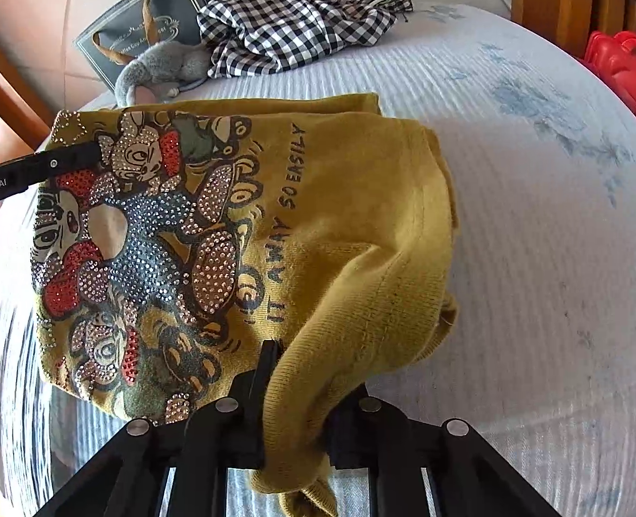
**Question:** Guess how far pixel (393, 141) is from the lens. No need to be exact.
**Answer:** Approx. 153 mm

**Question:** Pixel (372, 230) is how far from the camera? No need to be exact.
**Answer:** Approx. 128 mm

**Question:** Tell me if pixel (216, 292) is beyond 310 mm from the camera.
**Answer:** No

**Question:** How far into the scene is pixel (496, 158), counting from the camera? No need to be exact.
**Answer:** Approx. 174 mm

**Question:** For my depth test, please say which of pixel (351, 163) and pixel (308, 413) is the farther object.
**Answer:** Pixel (351, 163)

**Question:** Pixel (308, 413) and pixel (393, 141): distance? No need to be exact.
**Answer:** Approx. 142 mm

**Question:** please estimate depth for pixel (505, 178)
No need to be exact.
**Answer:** Approx. 165 mm

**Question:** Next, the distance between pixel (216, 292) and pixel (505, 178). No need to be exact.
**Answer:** Approx. 195 mm

